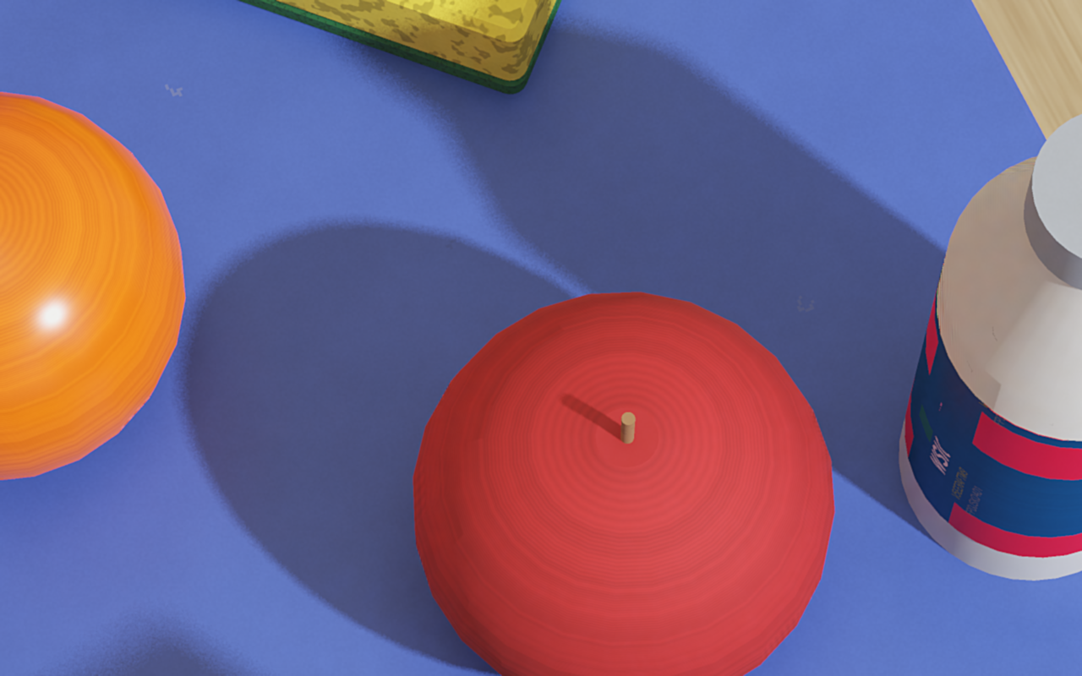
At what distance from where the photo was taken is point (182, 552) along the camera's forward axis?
812mm

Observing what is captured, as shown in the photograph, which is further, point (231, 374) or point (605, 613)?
point (231, 374)

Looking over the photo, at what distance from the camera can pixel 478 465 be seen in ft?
2.454

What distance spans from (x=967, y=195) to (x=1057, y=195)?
15.3cm

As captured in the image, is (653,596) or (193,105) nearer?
(653,596)

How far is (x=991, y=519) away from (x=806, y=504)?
0.047 metres

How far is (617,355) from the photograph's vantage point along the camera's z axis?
2.458 ft

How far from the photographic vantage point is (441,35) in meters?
0.832

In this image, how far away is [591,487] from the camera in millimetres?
738

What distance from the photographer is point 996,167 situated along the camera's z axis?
0.842m

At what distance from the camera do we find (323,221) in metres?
0.838

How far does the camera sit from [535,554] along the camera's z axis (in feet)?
2.429

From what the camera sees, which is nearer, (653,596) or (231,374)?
(653,596)

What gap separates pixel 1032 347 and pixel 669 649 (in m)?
0.092

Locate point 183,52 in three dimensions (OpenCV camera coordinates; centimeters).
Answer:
(-7.6, -6.1, 85.2)

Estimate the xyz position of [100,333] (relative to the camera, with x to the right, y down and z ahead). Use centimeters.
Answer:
(-8.4, -0.1, 76.7)

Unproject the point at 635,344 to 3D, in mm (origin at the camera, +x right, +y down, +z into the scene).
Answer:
(18, 1, 751)

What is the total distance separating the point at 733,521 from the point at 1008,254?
7.5 cm

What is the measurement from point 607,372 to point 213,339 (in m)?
0.114

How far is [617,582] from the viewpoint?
738 mm
